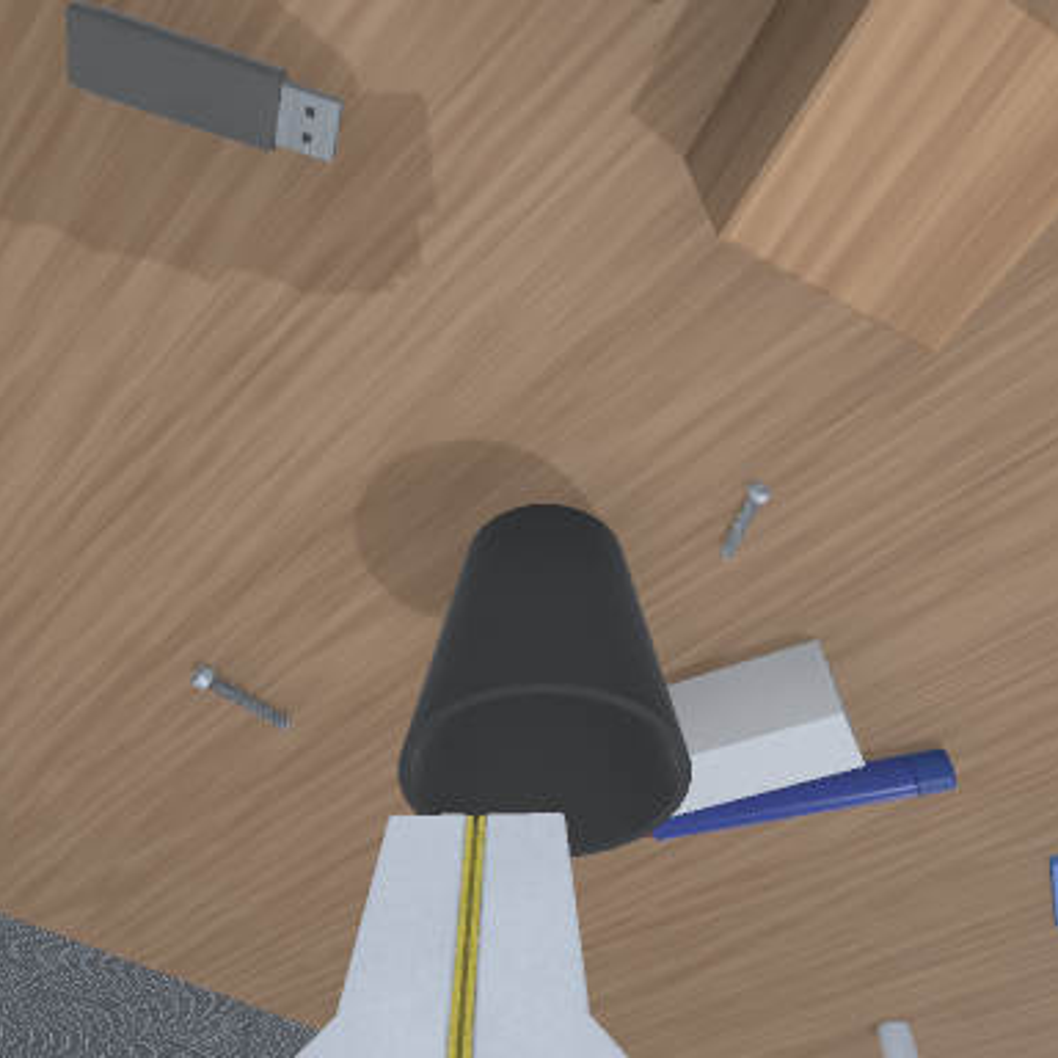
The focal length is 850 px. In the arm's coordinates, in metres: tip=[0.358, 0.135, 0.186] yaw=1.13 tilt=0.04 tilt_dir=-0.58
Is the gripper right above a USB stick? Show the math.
USB stick: pixel (196, 84)
Going straight down, the gripper lands at: (515, 347)
Offset right in the picture ~ -0.060 m
Offset up in the picture ~ 0.062 m
Picture right, in the arm's axes = (cos(yaw), sin(yaw)) = (cos(1.13), sin(1.13)) = (0.427, 0.904)
Picture up, in the arm's axes = (-sin(yaw), cos(yaw)) = (-0.904, 0.427)
Move = offset right * picture right + offset up * picture up = -0.060 * (0.427, 0.904) + 0.062 * (-0.904, 0.427) = (-0.082, -0.028) m
Goal = tip + move = (0.358, 0.135) + (-0.082, -0.028) = (0.276, 0.107) m
Distance to move = sqrt((-0.082)**2 + (-0.028)**2) = 0.087 m
Lined up (within 0.02 m)? 0.087 >= 0.02, so no
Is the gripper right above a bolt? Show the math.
Bolt: pixel (745, 516)
Going straight down, the gripper lands at: (515, 347)
Offset right in the picture ~ 0.063 m
Offset up in the picture ~ -0.052 m
Picture right, in the arm's axes = (cos(yaw), sin(yaw)) = (cos(1.13), sin(1.13)) = (0.427, 0.904)
Picture up, in the arm's axes = (-sin(yaw), cos(yaw)) = (-0.904, 0.427)
Move = offset right * picture right + offset up * picture up = 0.063 * (0.427, 0.904) + (-0.052) * (-0.904, 0.427) = (0.074, 0.035) m
Goal = tip + move = (0.358, 0.135) + (0.074, 0.035) = (0.432, 0.170) m
Distance to move = sqrt(0.074**2 + 0.035**2) = 0.082 m
Lined up (within 0.02 m)? 0.082 >= 0.02, so no
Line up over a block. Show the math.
Block: pixel (907, 150)
Going straight down, the gripper lands at: (515, 347)
Offset right in the picture ~ 0.068 m
Offset up in the picture ~ 0.058 m
Picture right, in the arm's axes = (cos(yaw), sin(yaw)) = (cos(1.13), sin(1.13)) = (0.427, 0.904)
Picture up, in the arm's axes = (-sin(yaw), cos(yaw)) = (-0.904, 0.427)
Move = offset right * picture right + offset up * picture up = 0.068 * (0.427, 0.904) + 0.058 * (-0.904, 0.427) = (-0.023, 0.086) m
Goal = tip + move = (0.358, 0.135) + (-0.023, 0.086) = (0.335, 0.221) m
Distance to move = sqrt((-0.023)**2 + 0.086**2) = 0.089 m
Lined up before moving (within 0.02 m)? 0.089 >= 0.02, so no
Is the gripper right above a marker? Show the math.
Marker: pixel (822, 794)
Going straight down, the gripper lands at: (515, 347)
Offset right in the picture ~ 0.106 m
Offset up in the picture ~ -0.177 m
Picture right, in the arm's axes = (cos(yaw), sin(yaw)) = (cos(1.13), sin(1.13)) = (0.427, 0.904)
Picture up, in the arm's axes = (-sin(yaw), cos(yaw)) = (-0.904, 0.427)
Move = offset right * picture right + offset up * picture up = 0.106 * (0.427, 0.904) + (-0.177) * (-0.904, 0.427) = (0.205, 0.020) m
Goal = tip + move = (0.358, 0.135) + (0.205, 0.020) = (0.563, 0.155) m
Distance to move = sqrt(0.205**2 + 0.020**2) = 0.206 m
Lined up (within 0.02 m)? 0.206 >= 0.02, so no
